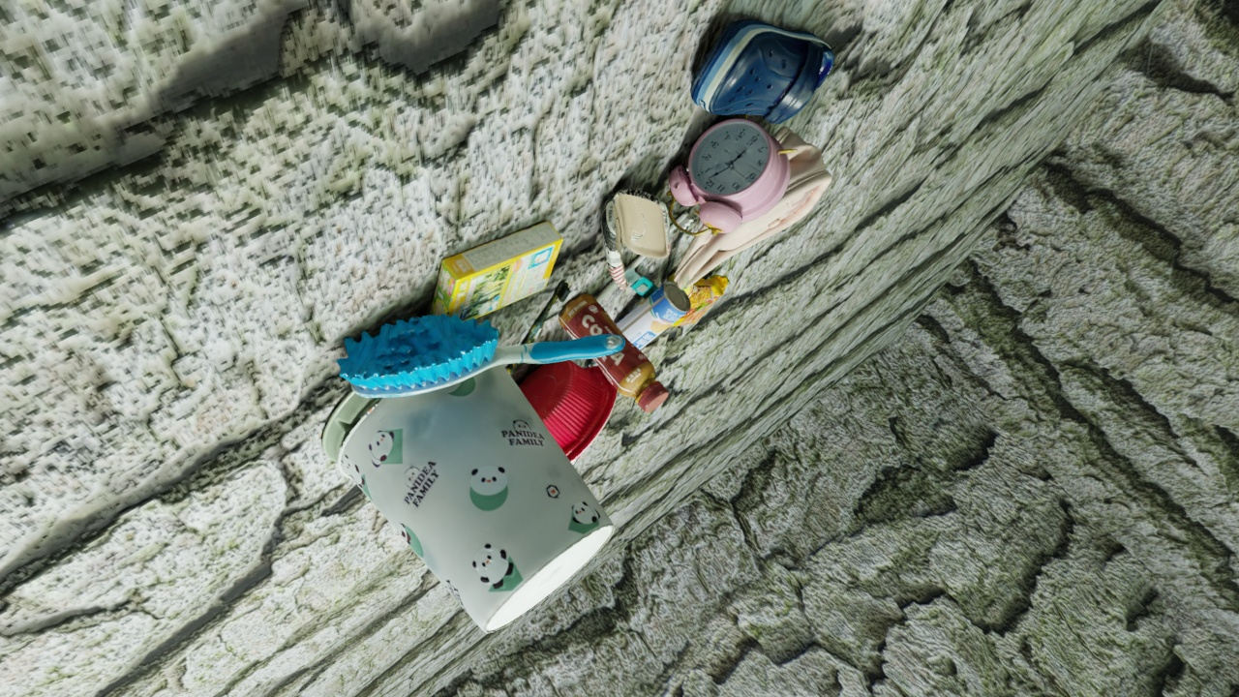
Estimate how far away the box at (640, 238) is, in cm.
105.6
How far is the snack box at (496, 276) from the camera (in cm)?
94.4
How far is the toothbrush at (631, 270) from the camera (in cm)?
119.8
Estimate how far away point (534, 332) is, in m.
1.14
